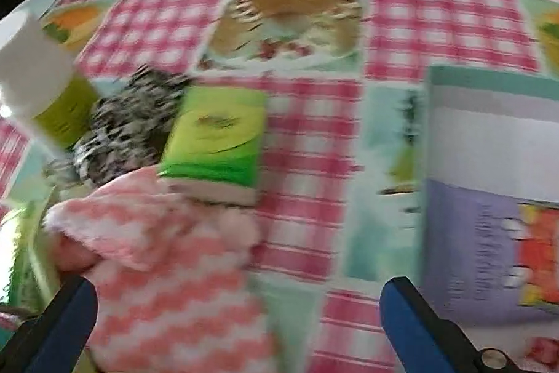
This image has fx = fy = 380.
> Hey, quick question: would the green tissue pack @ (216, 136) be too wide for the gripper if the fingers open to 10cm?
nope
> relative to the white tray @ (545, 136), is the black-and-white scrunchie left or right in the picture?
left
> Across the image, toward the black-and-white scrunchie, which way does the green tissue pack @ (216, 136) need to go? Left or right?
left
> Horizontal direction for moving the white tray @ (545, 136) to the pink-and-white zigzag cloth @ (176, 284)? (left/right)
left
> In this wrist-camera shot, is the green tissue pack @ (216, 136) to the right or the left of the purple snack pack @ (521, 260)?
left
